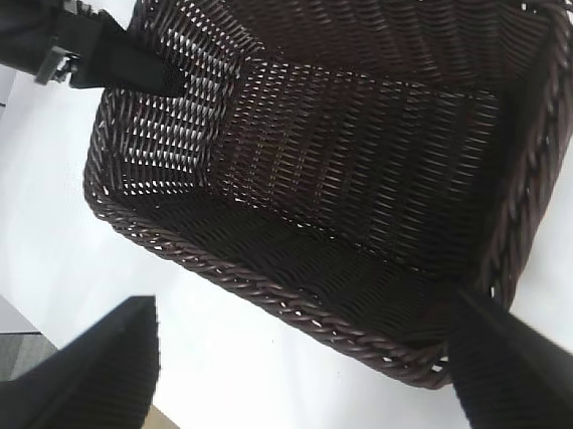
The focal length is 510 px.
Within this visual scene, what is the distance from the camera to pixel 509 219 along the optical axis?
0.695ft

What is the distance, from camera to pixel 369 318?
0.263m

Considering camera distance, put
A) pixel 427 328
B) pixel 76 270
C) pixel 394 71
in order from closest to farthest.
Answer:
pixel 427 328
pixel 394 71
pixel 76 270

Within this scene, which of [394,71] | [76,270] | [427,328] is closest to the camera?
[427,328]

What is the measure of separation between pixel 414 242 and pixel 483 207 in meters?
0.048

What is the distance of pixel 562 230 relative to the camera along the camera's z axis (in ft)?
0.984

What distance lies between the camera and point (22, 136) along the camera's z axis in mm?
653

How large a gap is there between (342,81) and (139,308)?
0.319 meters

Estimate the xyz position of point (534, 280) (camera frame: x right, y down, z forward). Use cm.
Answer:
(14.4, 3.8, 30.1)

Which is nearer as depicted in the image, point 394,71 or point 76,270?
point 394,71

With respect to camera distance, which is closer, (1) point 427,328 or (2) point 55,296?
(1) point 427,328

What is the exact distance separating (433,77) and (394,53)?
33mm

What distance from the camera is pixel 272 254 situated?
0.326 meters

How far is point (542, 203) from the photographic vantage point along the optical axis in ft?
0.687

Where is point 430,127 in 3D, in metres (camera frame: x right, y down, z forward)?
(0.099, -0.060, 0.351)

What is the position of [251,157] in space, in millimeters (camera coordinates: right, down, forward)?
(-29, -48, 426)

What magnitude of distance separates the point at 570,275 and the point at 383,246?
111 millimetres

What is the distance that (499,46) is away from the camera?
275 mm

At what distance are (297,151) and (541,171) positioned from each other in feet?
0.722

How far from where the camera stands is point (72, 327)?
516 millimetres

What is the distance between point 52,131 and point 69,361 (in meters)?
0.590

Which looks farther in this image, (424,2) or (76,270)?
(76,270)

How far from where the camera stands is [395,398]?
0.329 m
